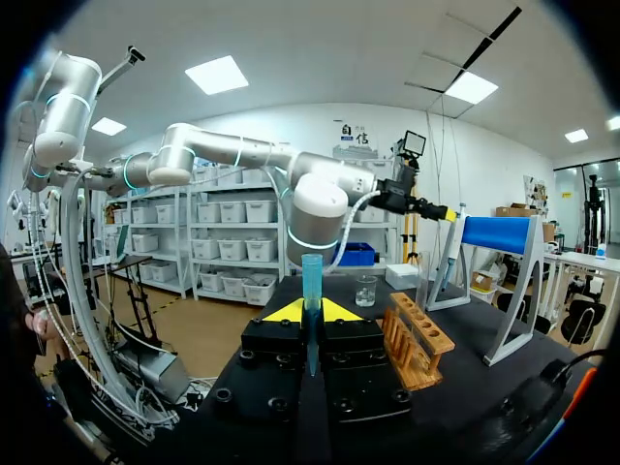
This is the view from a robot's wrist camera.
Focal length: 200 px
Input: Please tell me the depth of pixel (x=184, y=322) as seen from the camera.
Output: Pixel (x=184, y=322) sits about 157.0 cm away.
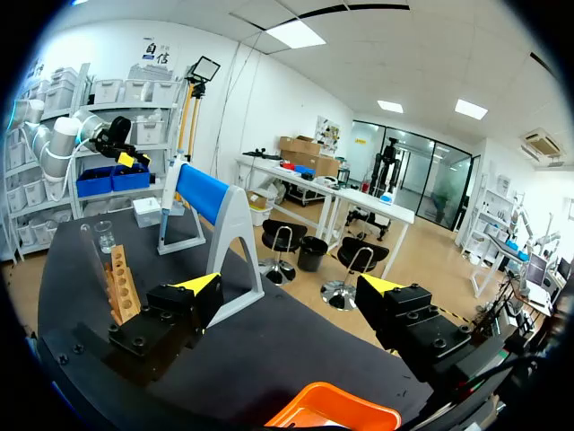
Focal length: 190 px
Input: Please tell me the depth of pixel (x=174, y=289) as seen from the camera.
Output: Pixel (x=174, y=289) sits about 6.7 cm away.
